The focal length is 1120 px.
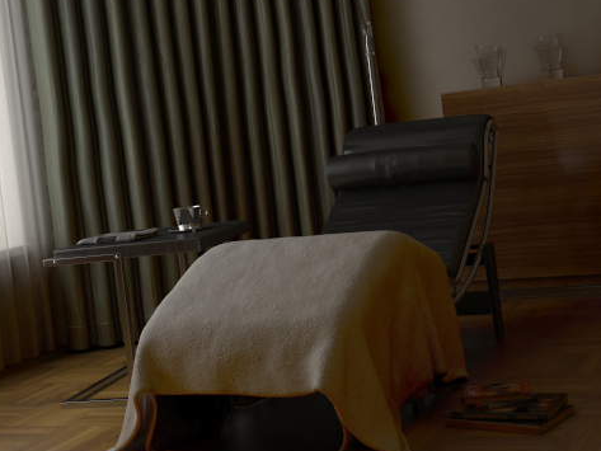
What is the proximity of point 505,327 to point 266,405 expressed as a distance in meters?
1.13

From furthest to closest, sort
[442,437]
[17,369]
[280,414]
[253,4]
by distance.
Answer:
[253,4] > [17,369] > [280,414] > [442,437]

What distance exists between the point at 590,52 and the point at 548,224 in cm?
84

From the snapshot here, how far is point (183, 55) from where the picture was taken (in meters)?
4.79

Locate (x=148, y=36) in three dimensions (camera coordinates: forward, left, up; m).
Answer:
(4.70, 0.64, 0.80)

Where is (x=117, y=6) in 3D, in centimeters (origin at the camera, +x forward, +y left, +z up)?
(464, 76, 91)

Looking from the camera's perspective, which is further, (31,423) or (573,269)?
(573,269)

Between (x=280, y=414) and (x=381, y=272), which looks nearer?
(x=381, y=272)

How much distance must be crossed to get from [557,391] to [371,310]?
677 mm

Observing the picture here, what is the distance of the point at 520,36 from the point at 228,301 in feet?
8.38

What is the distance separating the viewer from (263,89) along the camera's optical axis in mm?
4987

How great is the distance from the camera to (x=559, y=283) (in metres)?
4.68

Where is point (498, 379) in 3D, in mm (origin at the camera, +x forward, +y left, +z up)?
(3444, -604, -465)

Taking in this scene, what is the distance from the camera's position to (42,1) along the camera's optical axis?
4.55 meters

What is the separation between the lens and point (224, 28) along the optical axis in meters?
4.87

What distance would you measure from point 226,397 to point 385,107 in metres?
2.36

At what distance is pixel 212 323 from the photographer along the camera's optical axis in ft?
9.67

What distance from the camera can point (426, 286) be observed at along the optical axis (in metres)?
3.31

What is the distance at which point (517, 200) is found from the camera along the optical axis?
15.3 feet

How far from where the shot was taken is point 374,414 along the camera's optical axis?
2.80 m

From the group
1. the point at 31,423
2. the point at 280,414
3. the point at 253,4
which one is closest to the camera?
the point at 280,414

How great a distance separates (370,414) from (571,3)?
2755 millimetres
